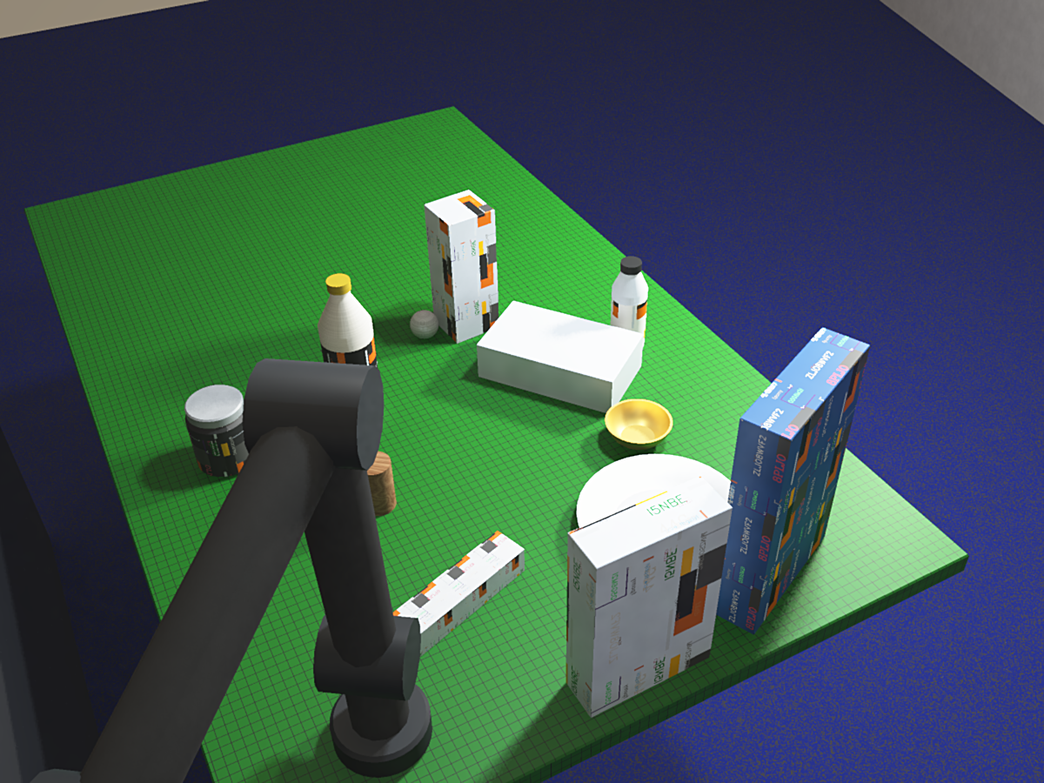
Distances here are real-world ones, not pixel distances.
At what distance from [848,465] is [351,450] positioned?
32.52 inches

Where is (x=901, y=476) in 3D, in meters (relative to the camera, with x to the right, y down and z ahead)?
(0.892, 0.199, 2.482)

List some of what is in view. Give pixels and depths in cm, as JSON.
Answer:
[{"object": "box", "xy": [560, 356], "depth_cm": 145.9}]

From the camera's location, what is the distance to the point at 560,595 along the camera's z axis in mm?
1209

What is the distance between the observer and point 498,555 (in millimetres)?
1207

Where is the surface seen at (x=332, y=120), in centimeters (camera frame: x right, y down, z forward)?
(-72.1, -103.2, 402.7)

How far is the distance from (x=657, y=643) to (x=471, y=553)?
0.251m

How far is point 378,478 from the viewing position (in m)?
1.273

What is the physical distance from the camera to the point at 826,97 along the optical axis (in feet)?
13.454

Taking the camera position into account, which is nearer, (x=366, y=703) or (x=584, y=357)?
(x=366, y=703)

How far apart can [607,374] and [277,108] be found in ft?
10.148

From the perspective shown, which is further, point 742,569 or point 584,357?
point 584,357

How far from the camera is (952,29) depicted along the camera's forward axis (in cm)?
437.3

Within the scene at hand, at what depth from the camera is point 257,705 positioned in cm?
110.4

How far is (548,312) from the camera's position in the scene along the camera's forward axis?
1.540 meters

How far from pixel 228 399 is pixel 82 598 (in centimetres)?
115.0

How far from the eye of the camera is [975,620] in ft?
7.071

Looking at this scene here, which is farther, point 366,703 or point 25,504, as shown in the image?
point 25,504
